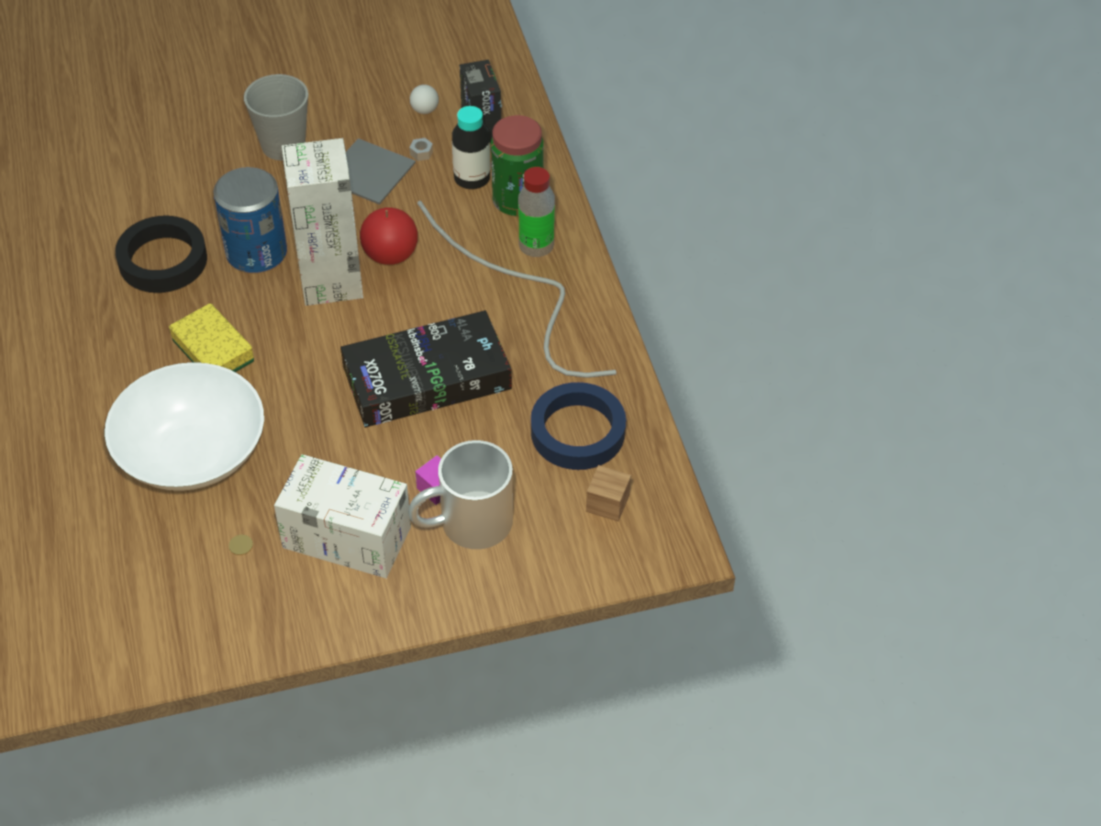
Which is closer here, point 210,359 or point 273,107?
point 210,359

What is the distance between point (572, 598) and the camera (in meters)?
1.805

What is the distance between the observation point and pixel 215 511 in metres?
1.870

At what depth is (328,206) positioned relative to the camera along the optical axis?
6.359ft

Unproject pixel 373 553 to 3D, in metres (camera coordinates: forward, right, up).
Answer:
(1.788, -0.181, -0.144)

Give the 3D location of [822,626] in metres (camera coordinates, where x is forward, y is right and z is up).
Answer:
(2.731, 0.425, -0.333)

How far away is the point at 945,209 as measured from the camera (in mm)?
3310

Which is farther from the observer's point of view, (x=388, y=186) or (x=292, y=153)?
(x=388, y=186)

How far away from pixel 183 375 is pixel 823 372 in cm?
142.7

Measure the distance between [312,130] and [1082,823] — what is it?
146.5 cm

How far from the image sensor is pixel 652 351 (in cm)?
308.2

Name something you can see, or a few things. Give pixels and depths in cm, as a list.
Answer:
- cup (278, 112): 222.1 cm
- nut (419, 152): 220.1 cm

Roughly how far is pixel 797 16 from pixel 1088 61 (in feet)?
1.971

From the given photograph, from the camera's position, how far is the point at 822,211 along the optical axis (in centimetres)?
330.4

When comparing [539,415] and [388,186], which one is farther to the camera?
[388,186]

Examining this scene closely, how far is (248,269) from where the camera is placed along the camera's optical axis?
2.078m

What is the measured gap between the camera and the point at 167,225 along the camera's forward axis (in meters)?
2.106

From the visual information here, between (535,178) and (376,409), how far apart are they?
33.7cm
